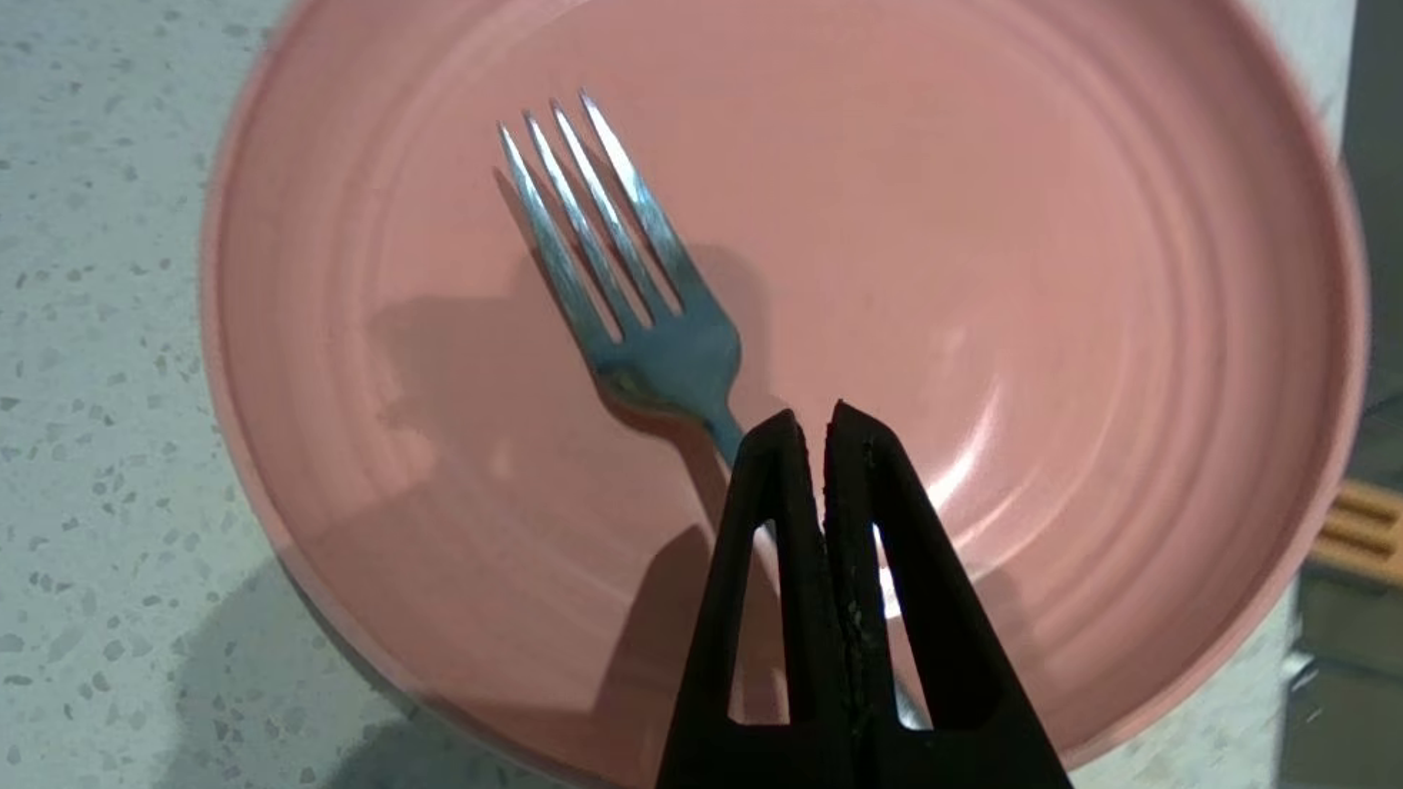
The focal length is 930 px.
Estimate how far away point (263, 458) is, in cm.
15.1
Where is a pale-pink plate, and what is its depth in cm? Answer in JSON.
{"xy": [1026, 245], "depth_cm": 18.5}
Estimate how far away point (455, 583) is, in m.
0.159
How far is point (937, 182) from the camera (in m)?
0.189
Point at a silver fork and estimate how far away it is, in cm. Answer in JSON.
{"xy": [626, 275], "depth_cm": 18.0}
